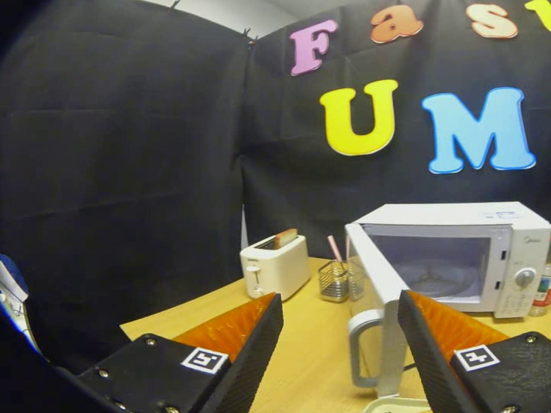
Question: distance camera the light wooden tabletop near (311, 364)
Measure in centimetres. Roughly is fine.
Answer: 37 cm

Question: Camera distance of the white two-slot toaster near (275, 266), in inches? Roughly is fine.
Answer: 24 in

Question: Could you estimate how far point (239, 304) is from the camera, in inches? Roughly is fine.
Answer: 26 in

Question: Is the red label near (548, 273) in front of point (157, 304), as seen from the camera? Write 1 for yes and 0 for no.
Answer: 1

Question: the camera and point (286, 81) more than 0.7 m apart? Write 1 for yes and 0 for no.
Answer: 1

